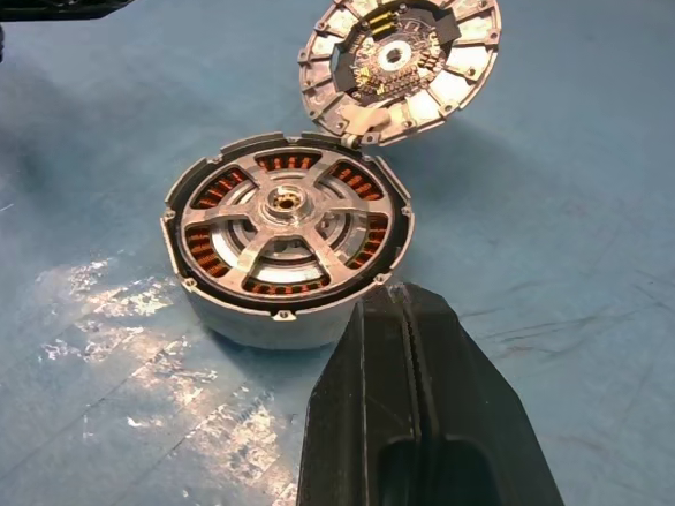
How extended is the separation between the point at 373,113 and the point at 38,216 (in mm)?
171

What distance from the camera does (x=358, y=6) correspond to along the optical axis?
0.698 feet

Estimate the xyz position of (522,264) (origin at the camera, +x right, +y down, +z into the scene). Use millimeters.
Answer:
(84, 5, 205)

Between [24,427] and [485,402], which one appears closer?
[485,402]

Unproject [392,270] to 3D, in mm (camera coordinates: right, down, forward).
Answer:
(20, 6, 163)

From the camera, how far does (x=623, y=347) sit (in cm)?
18.2

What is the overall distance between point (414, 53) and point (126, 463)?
0.660 ft

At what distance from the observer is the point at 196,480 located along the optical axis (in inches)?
5.95

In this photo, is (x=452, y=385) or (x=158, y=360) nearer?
(x=452, y=385)

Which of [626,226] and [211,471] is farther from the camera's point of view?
[626,226]

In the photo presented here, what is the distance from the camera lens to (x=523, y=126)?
0.27m

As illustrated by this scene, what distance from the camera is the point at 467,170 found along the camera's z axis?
0.24m

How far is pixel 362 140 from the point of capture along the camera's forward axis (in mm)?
198

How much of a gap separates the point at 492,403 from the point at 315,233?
0.11m

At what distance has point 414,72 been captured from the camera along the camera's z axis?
203mm

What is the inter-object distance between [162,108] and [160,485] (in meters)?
0.21

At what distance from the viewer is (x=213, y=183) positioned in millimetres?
192

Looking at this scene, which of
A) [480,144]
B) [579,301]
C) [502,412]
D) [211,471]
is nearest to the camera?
[502,412]

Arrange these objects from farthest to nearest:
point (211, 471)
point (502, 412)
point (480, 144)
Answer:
point (480, 144), point (211, 471), point (502, 412)

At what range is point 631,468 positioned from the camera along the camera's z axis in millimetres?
153

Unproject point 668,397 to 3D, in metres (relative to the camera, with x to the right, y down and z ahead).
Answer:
(0.125, 0.054, 0.169)

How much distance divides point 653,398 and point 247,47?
12.21 inches
